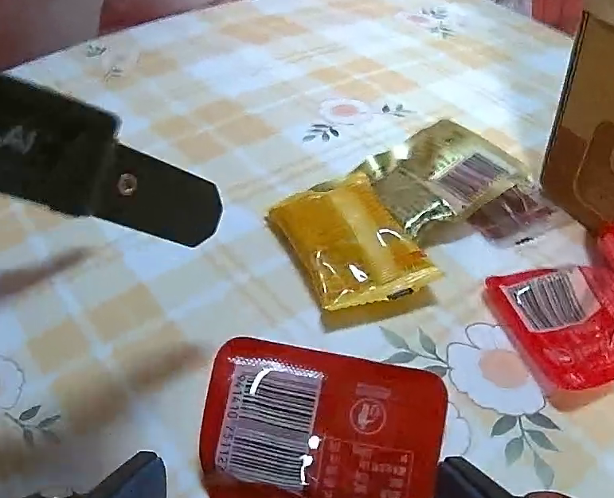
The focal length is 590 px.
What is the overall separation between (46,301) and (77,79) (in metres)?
0.199

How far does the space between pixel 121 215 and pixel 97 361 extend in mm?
80

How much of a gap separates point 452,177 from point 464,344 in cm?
8.2

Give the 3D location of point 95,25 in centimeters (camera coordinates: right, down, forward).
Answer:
(-17.3, -19.0, 45.0)

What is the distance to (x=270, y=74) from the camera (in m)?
0.346

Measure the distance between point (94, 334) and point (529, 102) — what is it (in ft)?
0.913

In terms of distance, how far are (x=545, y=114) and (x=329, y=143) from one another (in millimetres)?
138

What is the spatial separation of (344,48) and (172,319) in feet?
0.819

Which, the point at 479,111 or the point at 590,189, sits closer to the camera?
the point at 590,189

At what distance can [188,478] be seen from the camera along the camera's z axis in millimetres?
155

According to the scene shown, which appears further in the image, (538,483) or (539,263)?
(539,263)

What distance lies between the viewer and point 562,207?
25.0 cm

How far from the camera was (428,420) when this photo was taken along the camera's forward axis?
12.7cm

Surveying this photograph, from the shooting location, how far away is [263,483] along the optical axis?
0.125m

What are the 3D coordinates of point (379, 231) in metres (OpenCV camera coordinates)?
(0.026, -0.006, 0.215)

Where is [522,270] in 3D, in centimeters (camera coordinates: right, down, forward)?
(8.3, 0.7, 22.1)

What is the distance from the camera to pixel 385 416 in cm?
12.8

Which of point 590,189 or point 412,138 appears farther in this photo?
point 412,138

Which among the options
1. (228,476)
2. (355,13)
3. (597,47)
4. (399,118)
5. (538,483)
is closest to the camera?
(228,476)

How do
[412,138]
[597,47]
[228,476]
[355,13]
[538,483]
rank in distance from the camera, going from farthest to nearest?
[355,13], [412,138], [597,47], [538,483], [228,476]

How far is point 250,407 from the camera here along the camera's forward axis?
131mm

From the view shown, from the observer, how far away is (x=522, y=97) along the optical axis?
0.338 meters

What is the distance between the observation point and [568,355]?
18.5 cm
